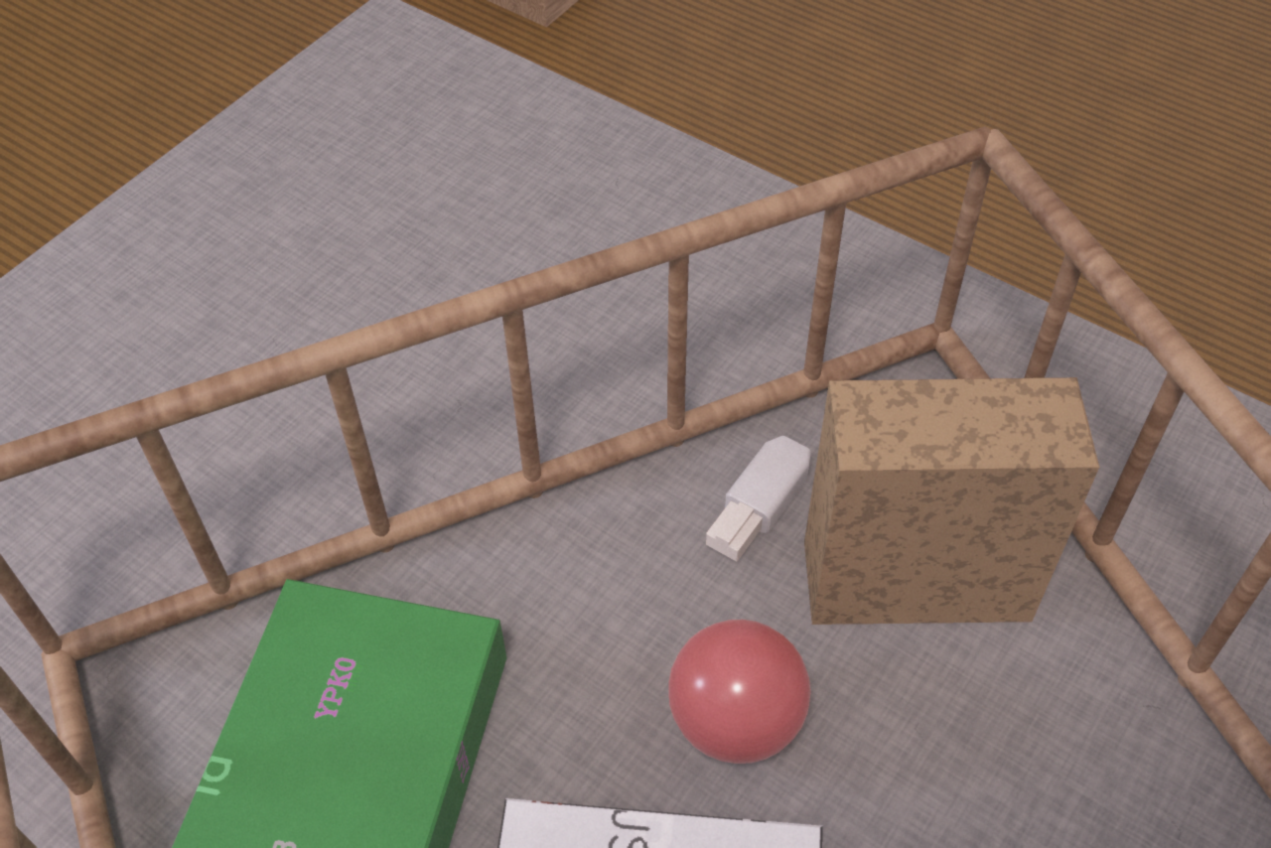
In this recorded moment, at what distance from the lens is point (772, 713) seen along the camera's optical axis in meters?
0.377

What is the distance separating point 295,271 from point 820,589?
0.774ft

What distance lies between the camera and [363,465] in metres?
0.409

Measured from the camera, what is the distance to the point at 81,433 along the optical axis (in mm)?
354

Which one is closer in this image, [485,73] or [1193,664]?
[1193,664]

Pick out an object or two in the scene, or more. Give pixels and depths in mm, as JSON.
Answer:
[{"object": "ball", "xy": [739, 691], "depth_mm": 375}, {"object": "plug", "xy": [760, 495], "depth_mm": 444}]

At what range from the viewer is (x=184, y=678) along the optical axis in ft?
1.382

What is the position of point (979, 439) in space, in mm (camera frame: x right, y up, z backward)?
(90, -4, -368)

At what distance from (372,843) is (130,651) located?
11.3 cm

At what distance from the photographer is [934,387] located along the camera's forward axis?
0.378m

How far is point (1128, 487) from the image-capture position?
408 millimetres

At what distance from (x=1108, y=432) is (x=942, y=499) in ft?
0.412

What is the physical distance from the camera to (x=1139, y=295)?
1.237 feet

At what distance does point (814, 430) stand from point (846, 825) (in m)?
0.138

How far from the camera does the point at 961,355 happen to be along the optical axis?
1.574ft

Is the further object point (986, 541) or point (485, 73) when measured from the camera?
point (485, 73)

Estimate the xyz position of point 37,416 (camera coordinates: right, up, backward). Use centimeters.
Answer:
(-20.5, 0.3, -48.2)
